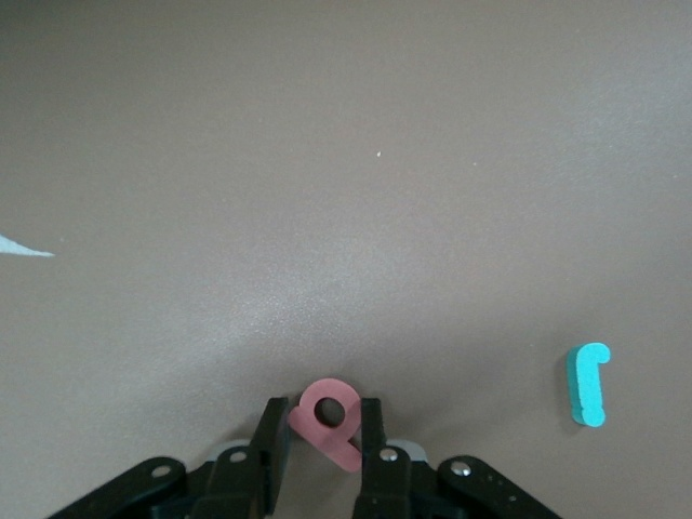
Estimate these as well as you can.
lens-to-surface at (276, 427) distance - 14.0 centimetres
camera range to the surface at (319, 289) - 17.5 centimetres
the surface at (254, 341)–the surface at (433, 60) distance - 15.4 centimetres
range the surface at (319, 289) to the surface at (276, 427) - 5.8 centimetres
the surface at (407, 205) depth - 18.5 centimetres
